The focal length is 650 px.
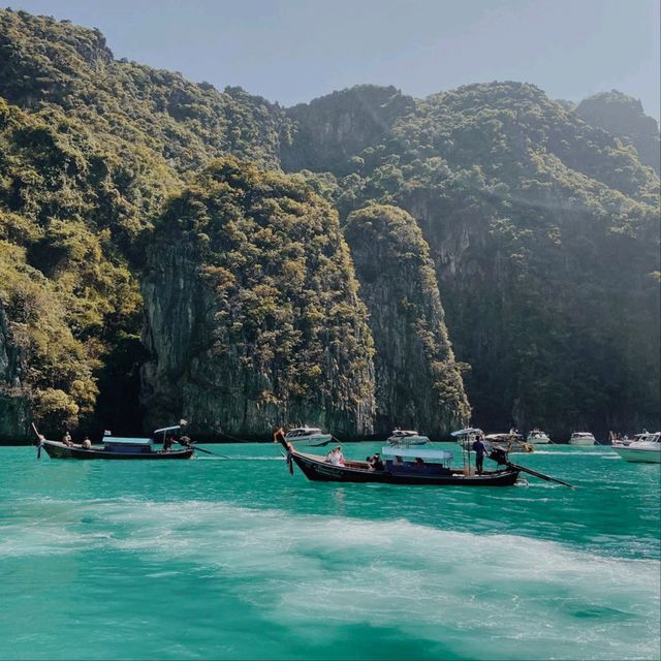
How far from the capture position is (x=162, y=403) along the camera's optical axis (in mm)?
75438

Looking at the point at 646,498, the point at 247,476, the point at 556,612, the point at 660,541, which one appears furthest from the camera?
the point at 247,476

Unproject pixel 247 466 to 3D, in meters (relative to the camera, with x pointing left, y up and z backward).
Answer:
(5.97, -9.75, -46.94)

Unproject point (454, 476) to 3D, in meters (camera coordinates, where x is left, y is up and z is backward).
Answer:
(-6.50, -7.63, -34.16)

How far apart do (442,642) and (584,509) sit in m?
17.7

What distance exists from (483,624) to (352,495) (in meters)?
18.6

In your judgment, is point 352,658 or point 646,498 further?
point 646,498

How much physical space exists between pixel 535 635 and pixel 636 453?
43.0 metres

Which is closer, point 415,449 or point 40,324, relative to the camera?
point 415,449

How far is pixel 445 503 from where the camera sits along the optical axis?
29125mm

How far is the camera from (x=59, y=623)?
1309 centimetres

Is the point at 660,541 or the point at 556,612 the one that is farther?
the point at 660,541

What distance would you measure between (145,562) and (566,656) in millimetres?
11069

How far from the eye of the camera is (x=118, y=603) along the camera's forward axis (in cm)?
1425

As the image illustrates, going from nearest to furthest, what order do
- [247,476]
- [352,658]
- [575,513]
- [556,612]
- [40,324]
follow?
[352,658] < [556,612] < [575,513] < [247,476] < [40,324]

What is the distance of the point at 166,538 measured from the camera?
20.8m

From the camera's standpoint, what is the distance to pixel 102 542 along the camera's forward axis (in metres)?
20.0

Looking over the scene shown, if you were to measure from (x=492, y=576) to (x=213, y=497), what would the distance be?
55.4 ft

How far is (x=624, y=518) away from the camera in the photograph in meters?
25.4

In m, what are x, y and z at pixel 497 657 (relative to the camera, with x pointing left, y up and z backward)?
(-2.96, -5.80, -11.61)

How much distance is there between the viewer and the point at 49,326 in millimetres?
69438

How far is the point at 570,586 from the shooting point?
51.4ft

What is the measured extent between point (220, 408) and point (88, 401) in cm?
1431
